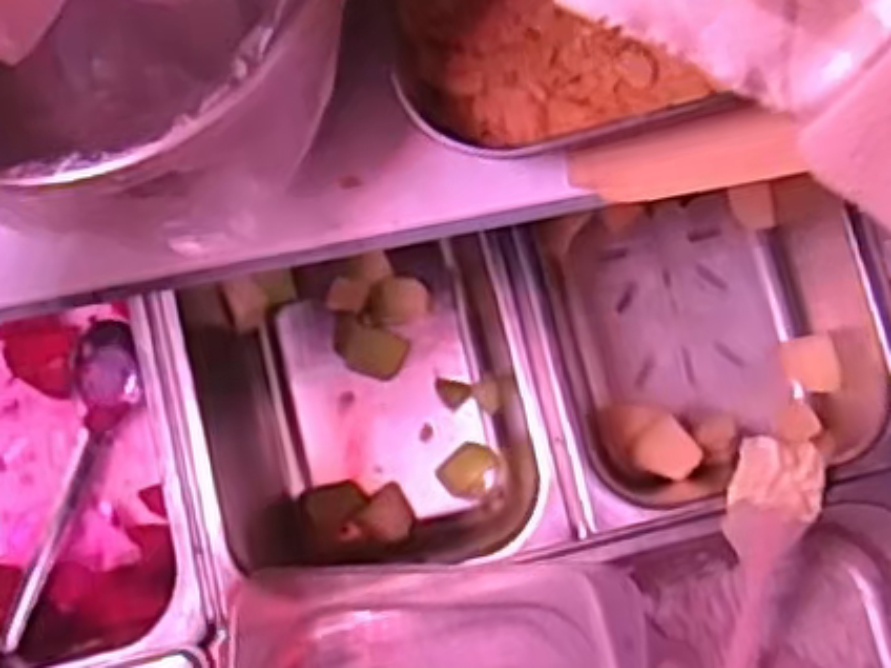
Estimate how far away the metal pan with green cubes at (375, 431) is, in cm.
61.5
